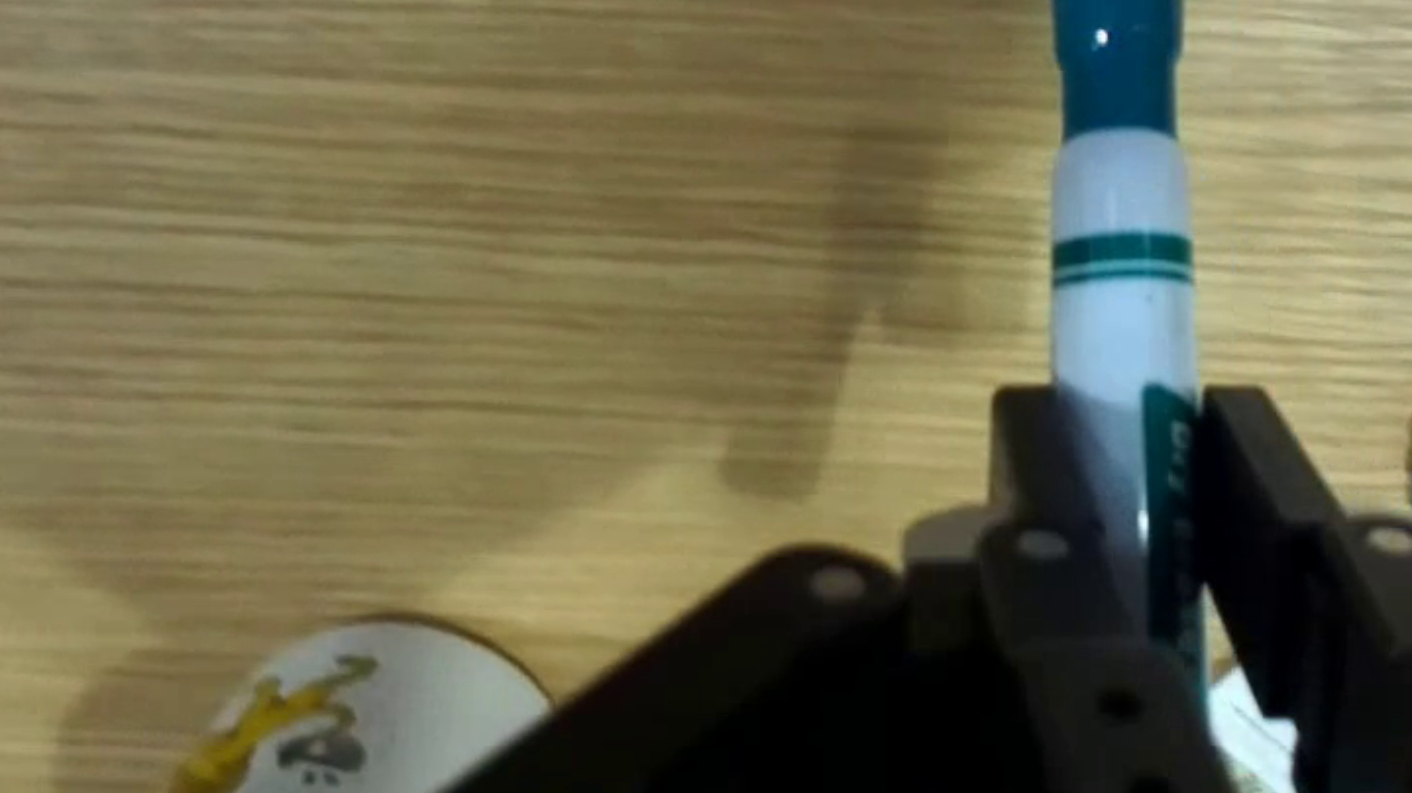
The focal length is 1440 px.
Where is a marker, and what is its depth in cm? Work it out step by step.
Location: (1120, 216)
Edge pixels: (1052, 281), (1191, 278)
Apparent span = sqrt((1191 - 1052)^2 + (281 - 278)^2) = 139 px
True span ≈ 1.7 cm
Distance from the camera = focal length * true span / apparent span = 1440 * 1.7 / 139 = 17.6 cm
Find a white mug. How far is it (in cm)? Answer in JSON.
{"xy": [387, 701], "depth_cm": 28.5}
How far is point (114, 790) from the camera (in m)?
0.337
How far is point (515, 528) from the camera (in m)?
0.309
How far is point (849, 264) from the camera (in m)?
0.284
